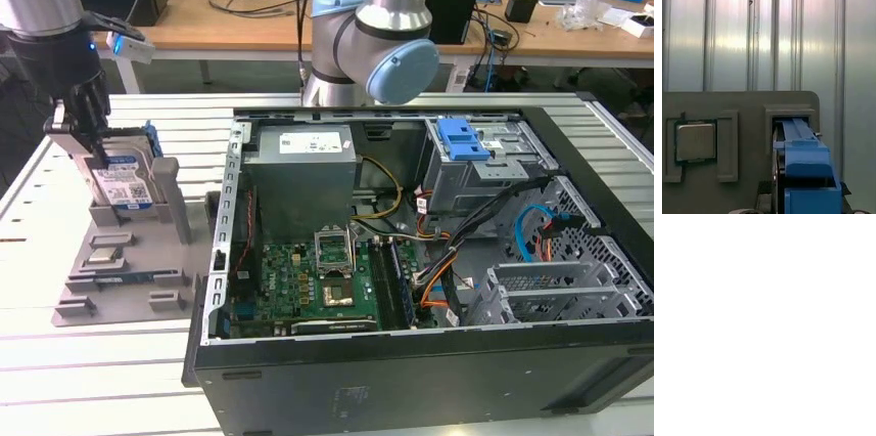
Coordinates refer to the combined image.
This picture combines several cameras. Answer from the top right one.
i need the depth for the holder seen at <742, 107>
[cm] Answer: 26.9 centimeters
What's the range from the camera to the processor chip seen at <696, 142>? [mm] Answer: 258 millimeters
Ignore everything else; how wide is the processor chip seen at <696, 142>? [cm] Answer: 3.2 centimeters
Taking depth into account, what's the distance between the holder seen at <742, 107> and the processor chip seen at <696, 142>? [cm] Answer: 4.9 centimeters
